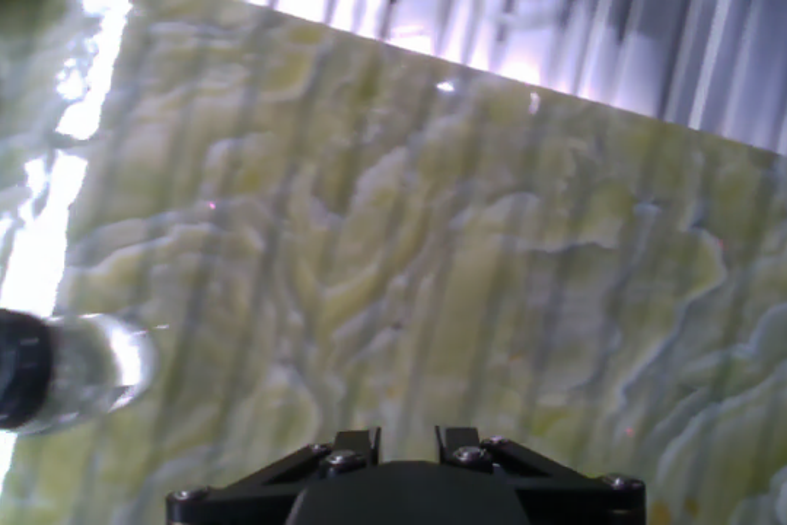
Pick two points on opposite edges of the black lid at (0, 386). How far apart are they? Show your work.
Real size ≈ 6.0 cm
Opposite edges: (0, 309), (0, 428)
Size in the image = 428 − 309 = 119 px
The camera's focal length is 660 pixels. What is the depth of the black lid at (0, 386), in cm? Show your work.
Distance = focal length × real size / size in the image = 660 × 6.0 / 119 = 33.3 cm
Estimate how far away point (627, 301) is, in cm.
45.2
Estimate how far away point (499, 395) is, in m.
0.451
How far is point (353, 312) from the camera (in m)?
0.453
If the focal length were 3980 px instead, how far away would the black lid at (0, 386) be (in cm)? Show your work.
Distance = focal length × real size / size in the image = 3980 × 6.0 / 119 = 200.7 cm
